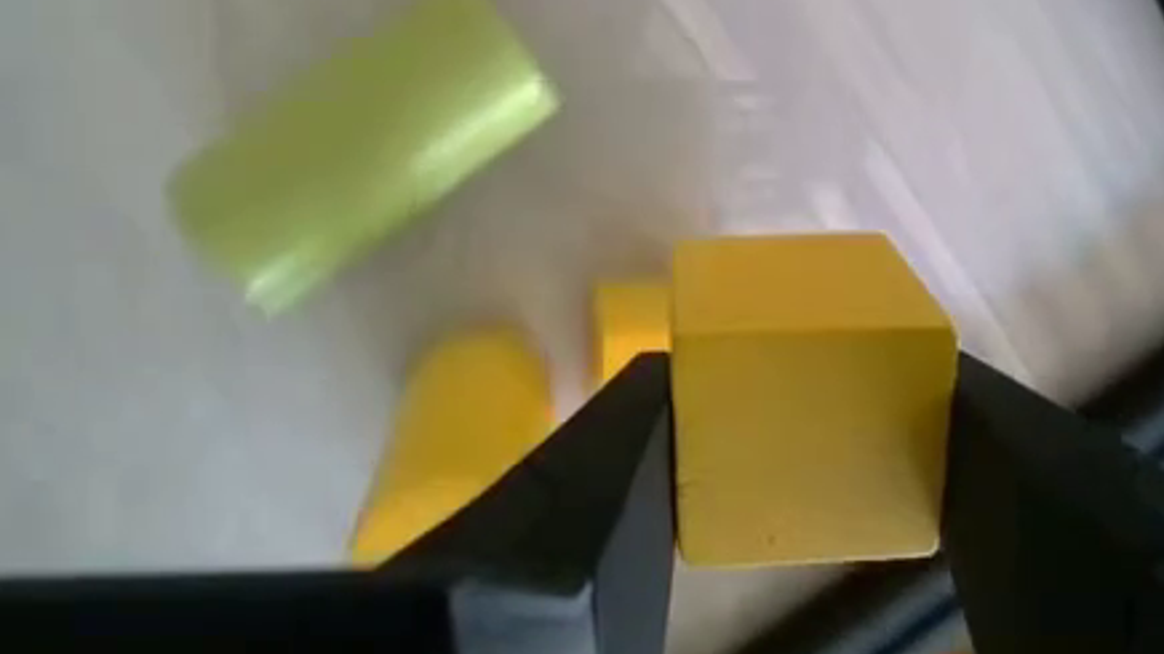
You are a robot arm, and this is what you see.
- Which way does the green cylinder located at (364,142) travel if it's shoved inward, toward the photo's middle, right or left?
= right
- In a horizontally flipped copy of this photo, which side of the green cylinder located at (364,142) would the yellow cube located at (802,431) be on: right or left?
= left
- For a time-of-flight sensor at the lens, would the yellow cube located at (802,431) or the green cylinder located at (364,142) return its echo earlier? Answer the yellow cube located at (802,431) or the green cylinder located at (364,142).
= the yellow cube
